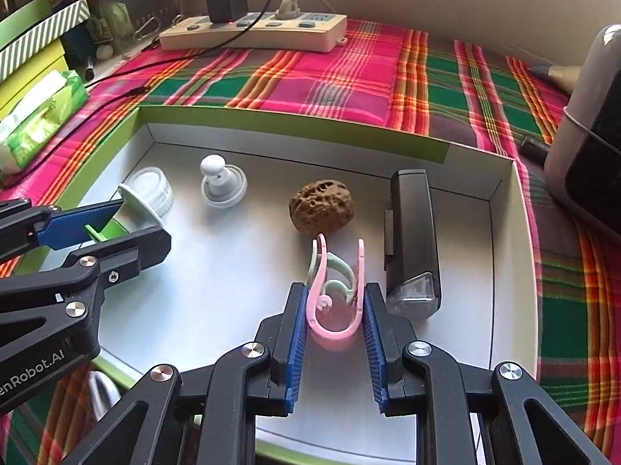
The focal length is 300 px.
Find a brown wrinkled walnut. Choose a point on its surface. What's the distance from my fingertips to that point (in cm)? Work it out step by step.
Where the fingertips would meet: at (334, 299), depth ≈ 12.9 cm
Brown wrinkled walnut: at (321, 207), depth ≈ 13.2 cm
Ahead = object depth - fingertip depth = 13.2 - 12.9 = 0.3 cm
Right of the fingertips ≈ -0.5 cm
Down from the fingertips ≈ -4.1 cm
Straight-line distance = √(ahead² + right² + down²) = √(0.3² + (-0.5)² + (-4.1)²) = 4.1 cm
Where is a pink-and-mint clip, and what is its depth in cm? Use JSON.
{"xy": [324, 313], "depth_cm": 10.8}
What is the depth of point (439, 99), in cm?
23.2
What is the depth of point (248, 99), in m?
0.224
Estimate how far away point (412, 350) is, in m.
0.075
